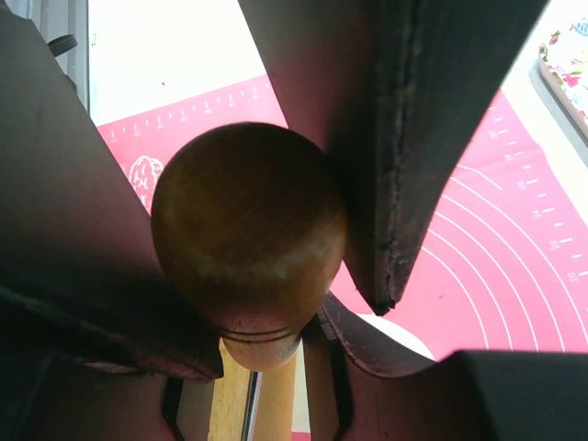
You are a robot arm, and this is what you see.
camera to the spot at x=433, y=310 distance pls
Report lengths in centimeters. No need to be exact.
About 23 cm.

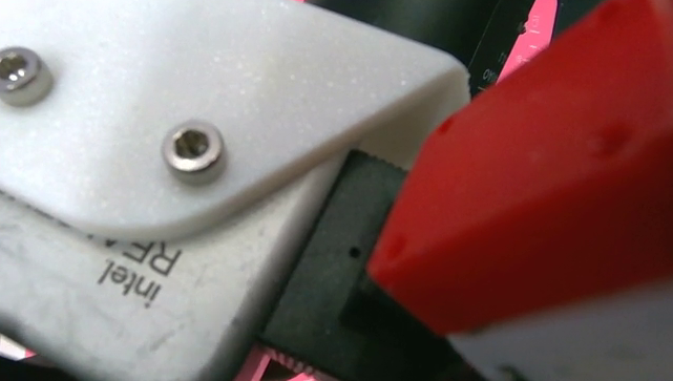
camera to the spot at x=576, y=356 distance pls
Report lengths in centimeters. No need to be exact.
About 3 cm.

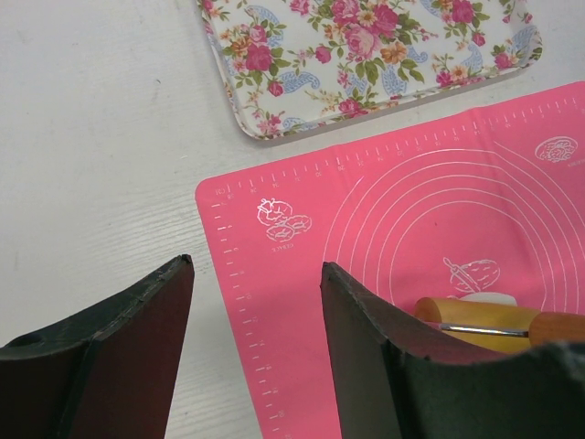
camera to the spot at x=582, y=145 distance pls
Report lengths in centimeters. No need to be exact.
About 39 cm.

